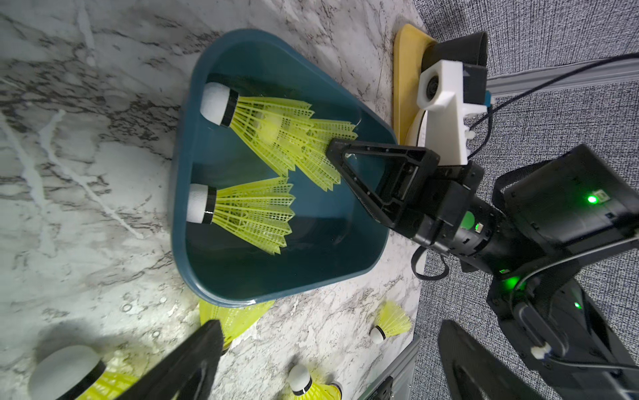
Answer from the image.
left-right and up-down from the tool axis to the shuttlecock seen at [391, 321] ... right: 12.9 cm, then down: 30.0 cm
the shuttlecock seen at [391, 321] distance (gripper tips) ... 39.9 cm
